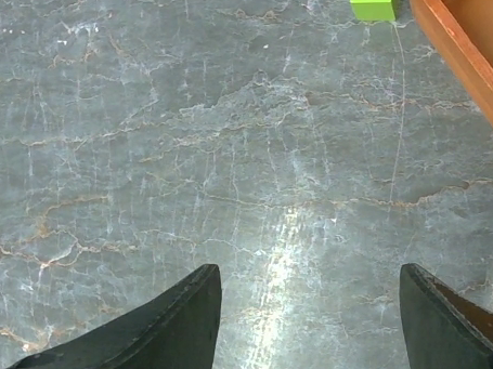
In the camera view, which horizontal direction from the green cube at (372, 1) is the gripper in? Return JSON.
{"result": "left"}
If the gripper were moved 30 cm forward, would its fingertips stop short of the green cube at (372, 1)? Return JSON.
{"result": false}
